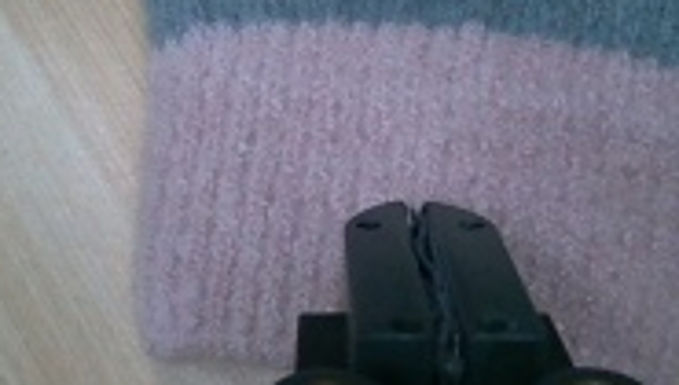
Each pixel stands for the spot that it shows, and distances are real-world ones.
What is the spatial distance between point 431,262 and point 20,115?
0.088 m

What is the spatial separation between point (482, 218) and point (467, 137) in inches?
0.92

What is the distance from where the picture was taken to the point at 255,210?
0.126 metres

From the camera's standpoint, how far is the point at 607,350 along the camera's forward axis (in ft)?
0.367

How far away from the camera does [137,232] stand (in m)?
0.135

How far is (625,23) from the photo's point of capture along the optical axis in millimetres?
119

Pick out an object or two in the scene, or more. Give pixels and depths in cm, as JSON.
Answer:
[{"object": "pink cuff", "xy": [306, 159], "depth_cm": 12.6}]

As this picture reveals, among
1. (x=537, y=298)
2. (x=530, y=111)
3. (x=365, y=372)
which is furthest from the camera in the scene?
(x=530, y=111)

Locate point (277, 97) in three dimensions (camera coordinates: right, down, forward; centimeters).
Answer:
(-1.0, -1.5, 12.7)

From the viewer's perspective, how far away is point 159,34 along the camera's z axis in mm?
135

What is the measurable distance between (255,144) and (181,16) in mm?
26

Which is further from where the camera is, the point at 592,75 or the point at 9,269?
the point at 9,269

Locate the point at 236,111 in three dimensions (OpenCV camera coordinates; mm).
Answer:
(-16, -13, 128)

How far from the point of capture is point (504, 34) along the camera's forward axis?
12.2 centimetres

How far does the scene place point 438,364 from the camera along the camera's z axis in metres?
0.076

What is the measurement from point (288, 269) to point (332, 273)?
11mm

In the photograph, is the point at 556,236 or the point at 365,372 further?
the point at 556,236

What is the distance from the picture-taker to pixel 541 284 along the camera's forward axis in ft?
0.330
